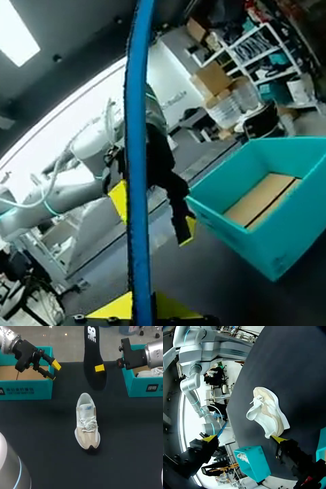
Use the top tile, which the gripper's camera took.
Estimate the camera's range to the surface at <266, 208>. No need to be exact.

61 cm.

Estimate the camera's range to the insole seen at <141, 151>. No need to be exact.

8 cm.

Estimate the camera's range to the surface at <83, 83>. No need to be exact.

454 cm.

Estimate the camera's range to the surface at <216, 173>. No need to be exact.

73 cm.

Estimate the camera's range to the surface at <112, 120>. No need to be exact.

41 cm.

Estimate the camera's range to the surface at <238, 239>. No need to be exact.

44 cm.

